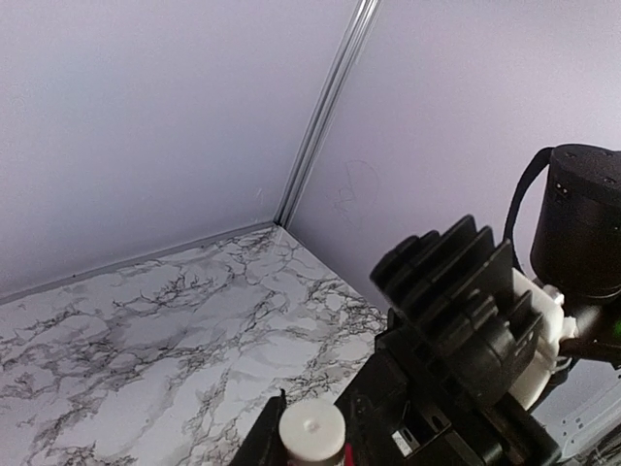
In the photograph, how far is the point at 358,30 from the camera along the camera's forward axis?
0.626 metres

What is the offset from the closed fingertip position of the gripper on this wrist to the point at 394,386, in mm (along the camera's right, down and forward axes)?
(30, 5, 26)

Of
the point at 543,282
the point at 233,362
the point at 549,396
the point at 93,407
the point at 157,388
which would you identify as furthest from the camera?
the point at 549,396

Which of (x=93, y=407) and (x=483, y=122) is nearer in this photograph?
(x=93, y=407)

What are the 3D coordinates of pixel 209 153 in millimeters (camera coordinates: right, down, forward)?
(-205, -164, 590)

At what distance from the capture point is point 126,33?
33.9cm

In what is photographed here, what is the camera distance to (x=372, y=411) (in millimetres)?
79

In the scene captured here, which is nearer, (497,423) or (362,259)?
(497,423)

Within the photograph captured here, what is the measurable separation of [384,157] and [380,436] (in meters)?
0.667

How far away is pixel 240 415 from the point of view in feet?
1.334

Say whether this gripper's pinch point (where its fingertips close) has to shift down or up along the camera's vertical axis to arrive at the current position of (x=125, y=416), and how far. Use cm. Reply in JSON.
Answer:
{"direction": "down", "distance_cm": 17.7}

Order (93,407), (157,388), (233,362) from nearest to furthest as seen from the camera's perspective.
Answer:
(93,407)
(157,388)
(233,362)

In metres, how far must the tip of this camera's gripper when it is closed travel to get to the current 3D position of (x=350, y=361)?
0.498

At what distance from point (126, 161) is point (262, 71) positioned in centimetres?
29.7

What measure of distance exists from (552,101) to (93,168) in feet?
2.546

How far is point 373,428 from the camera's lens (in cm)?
7.1

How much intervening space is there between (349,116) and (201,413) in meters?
0.655

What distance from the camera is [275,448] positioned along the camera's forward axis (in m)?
0.068

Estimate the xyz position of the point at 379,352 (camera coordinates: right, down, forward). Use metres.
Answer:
(0.027, 0.048, 0.131)

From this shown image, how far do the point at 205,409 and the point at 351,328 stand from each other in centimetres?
32.9

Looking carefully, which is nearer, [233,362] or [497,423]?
[497,423]

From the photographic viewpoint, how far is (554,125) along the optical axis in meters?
0.450

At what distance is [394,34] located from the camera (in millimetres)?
596

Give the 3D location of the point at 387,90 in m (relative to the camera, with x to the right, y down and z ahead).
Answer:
(0.151, -0.318, 0.641)

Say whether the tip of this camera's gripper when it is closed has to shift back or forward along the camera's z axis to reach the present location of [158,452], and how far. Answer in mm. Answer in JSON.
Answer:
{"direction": "forward", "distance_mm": 224}

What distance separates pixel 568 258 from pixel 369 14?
2.317 feet

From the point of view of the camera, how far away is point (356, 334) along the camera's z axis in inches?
24.49
